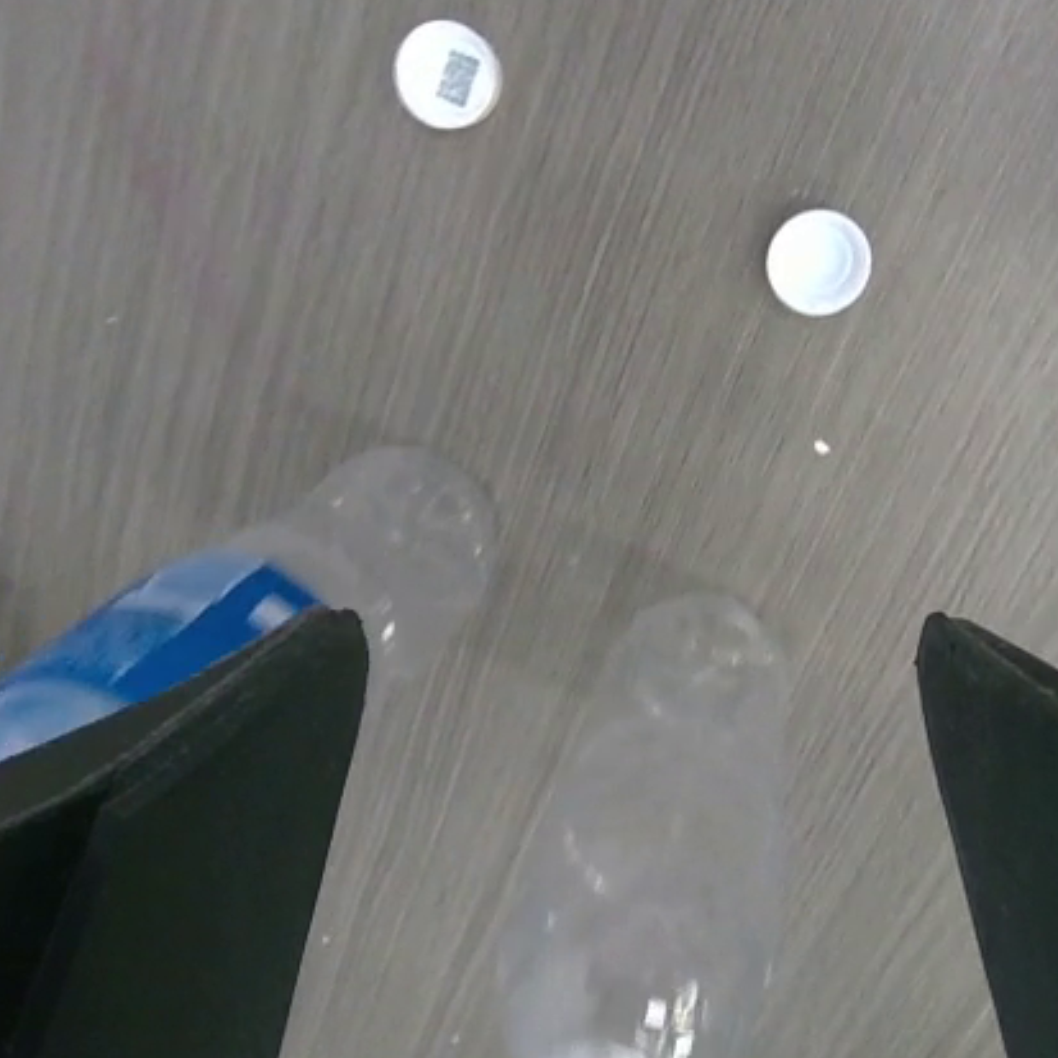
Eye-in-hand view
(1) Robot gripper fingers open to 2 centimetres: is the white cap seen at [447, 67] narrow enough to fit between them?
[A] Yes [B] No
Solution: [B] No
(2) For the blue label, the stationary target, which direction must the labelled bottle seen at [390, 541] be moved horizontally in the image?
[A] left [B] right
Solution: [A] left
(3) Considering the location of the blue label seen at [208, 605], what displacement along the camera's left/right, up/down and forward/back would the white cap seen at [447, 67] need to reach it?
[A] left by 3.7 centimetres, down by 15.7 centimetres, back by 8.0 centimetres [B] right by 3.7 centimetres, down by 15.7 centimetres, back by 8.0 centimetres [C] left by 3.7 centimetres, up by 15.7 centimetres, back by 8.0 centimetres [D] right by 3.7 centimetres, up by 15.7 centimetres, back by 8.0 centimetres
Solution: [A] left by 3.7 centimetres, down by 15.7 centimetres, back by 8.0 centimetres
